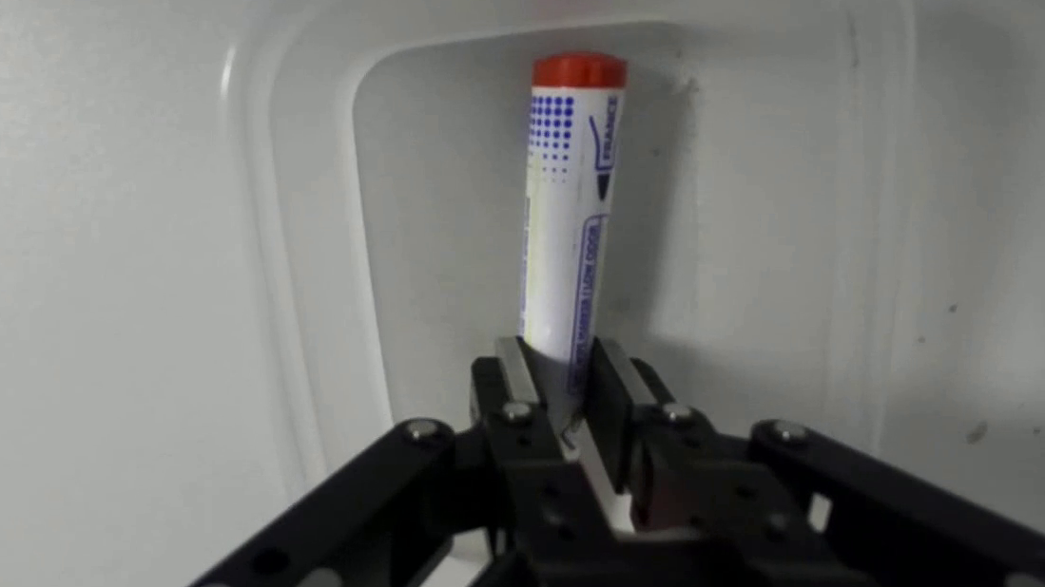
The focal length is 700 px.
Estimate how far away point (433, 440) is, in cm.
11.9
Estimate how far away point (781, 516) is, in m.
0.10
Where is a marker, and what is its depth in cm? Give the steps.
Pixel: (569, 211)
Opposite edges: (523, 237), (604, 244)
Apparent span = √((604 − 523)² + (244 − 237)²) = 81 px
Physical span ≈ 1.8 cm
Distance = focal length × physical span / apparent span = 700 × 1.8 / 81 = 15.6 cm
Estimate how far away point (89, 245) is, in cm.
17.7
